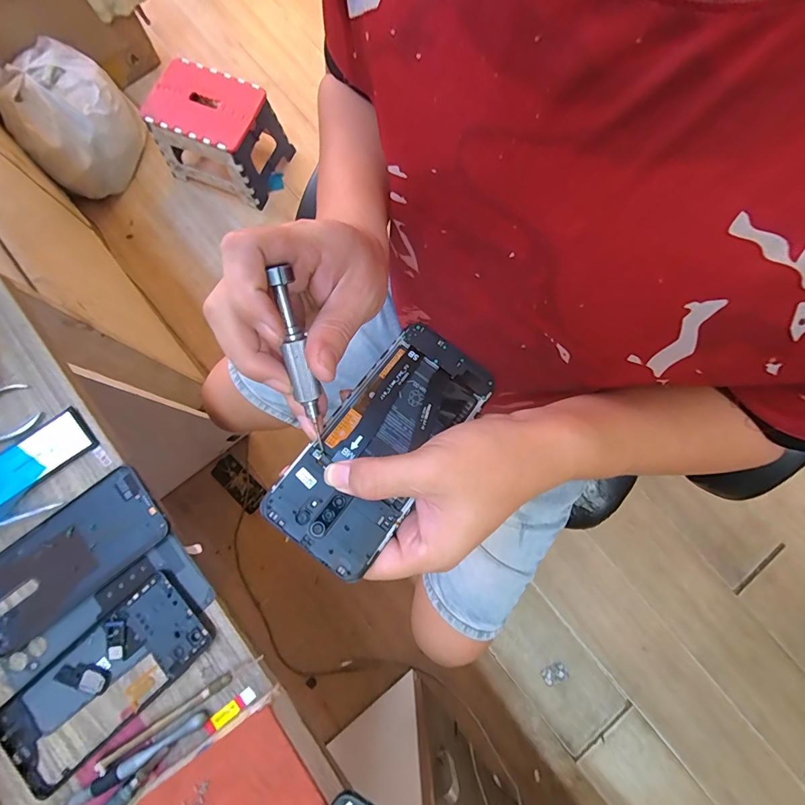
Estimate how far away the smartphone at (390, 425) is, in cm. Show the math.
Edges: (456, 347), (305, 549)
Actual span across the line of sight ~ 15.9 cm
Span in the image = sqrt((456 - 305)**2 + (549 - 347)**2) = 252 px
Focal length ~ 420 px
Depth = focal length * actual span / span in the image = 420 * 15.9 / 252 = 26.5 cm
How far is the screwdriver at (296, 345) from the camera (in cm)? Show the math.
Edges: (274, 264), (322, 453)
Actual span across the line of sight ~ 10.7 cm
Span in the image = sqrt((322 - 274)**2 + (453 - 264)**2) = 195 px
Depth = focal length * actual span / span in the image = 420 * 10.7 / 195 = 23.0 cm
